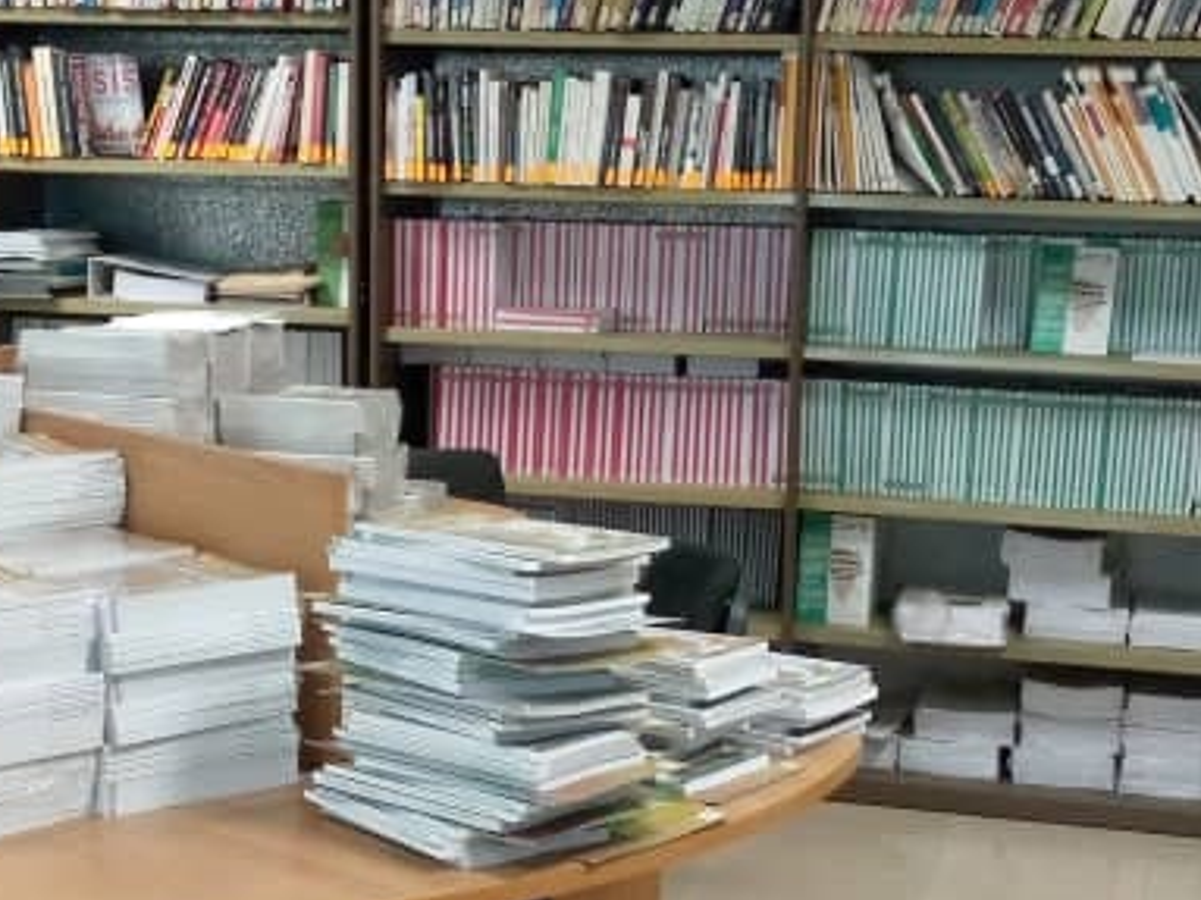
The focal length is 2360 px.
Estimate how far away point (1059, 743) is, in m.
5.430
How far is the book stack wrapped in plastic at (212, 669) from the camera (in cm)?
261.9
